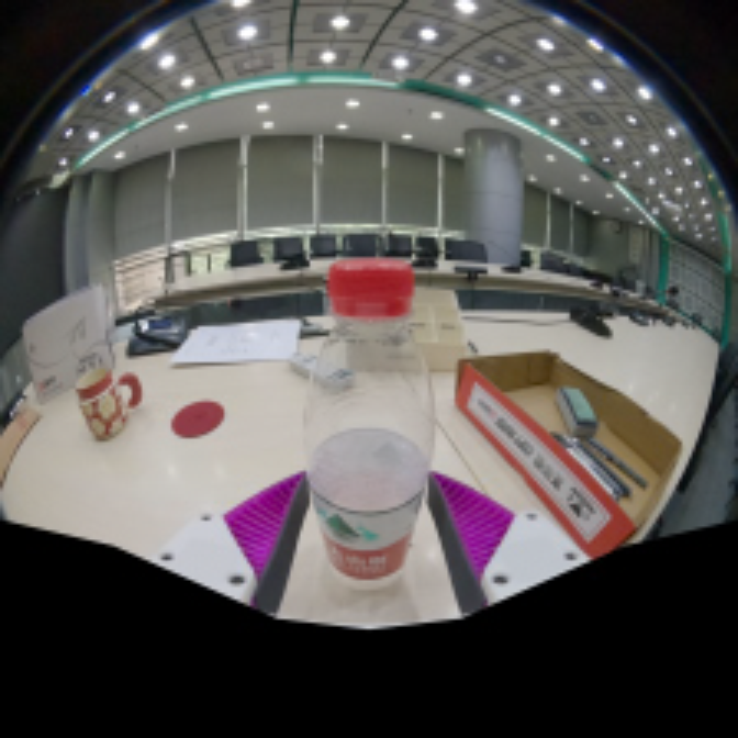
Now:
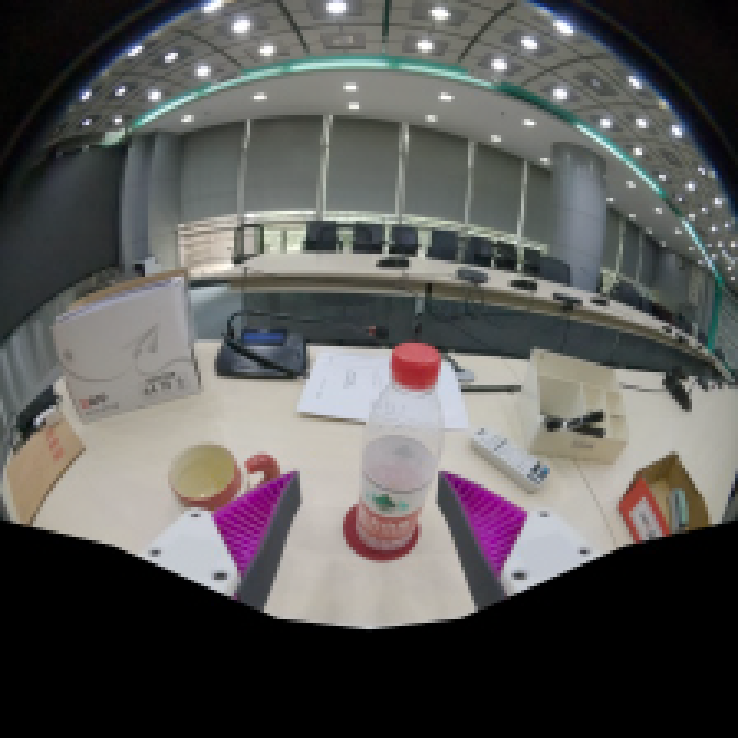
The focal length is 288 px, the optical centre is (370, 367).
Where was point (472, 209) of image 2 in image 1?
[389, 208]
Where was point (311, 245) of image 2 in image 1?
[234, 264]
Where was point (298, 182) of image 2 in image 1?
[220, 206]
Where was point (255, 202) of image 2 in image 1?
[182, 230]
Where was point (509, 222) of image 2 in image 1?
[428, 216]
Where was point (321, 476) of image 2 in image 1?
[171, 395]
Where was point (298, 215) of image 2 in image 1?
[222, 238]
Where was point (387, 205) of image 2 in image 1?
[305, 217]
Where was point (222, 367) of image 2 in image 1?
[129, 350]
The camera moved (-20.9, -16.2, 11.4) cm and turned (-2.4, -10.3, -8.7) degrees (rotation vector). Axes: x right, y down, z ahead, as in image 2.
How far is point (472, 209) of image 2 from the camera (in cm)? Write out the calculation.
Same point in image 1: (389, 208)
Lens distortion: too large to triangulate
Estimated depth ≈ 469.5 cm
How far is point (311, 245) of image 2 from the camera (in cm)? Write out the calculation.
Same point in image 1: (234, 264)
Lens distortion: too large to triangulate
Estimated depth ≈ 425.6 cm
